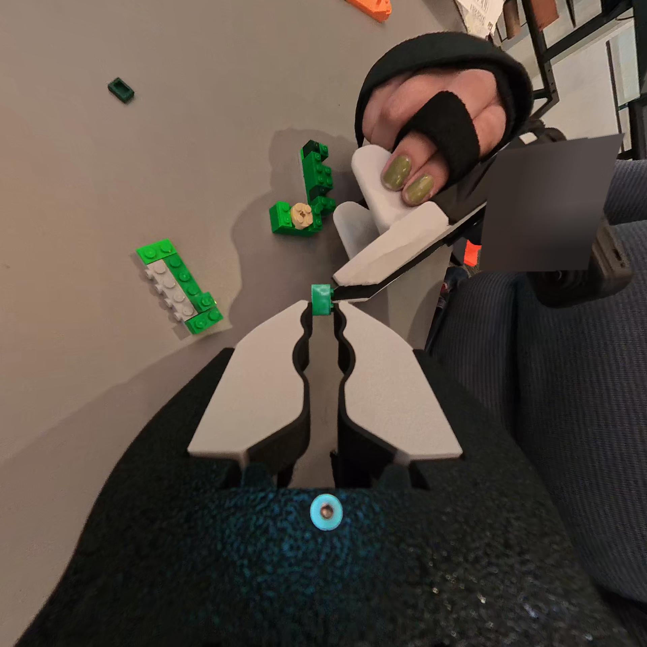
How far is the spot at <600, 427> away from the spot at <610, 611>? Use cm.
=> 12.8 centimeters
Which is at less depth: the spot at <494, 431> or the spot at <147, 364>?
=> The spot at <494, 431>
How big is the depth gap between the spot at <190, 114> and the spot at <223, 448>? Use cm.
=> 9.4 centimeters
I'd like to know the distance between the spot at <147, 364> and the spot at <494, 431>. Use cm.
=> 14.6 centimeters
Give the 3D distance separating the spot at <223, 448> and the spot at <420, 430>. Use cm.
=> 4.8 centimeters
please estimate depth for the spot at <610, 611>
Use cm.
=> 18.8 centimeters
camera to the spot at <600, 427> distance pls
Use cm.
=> 18.6 centimeters
